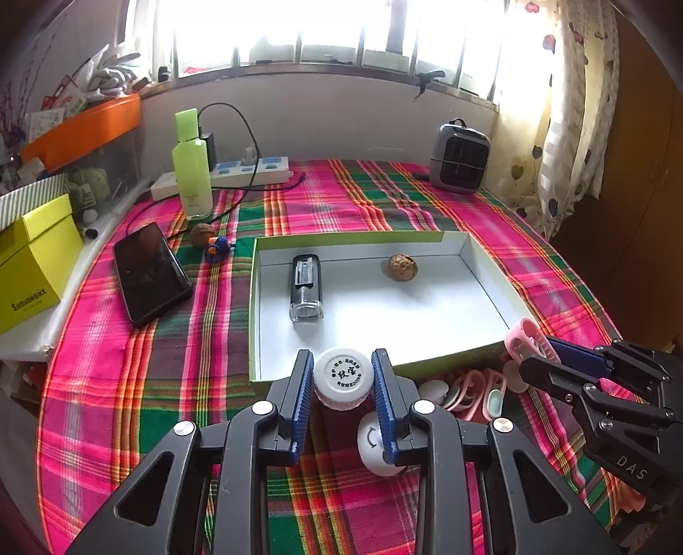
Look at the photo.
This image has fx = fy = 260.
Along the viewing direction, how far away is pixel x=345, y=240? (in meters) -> About 0.259 metres
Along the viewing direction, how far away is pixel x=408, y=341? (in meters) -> About 0.213 metres
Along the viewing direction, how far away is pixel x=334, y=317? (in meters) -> About 0.224 metres
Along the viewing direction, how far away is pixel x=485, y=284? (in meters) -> About 0.263 metres
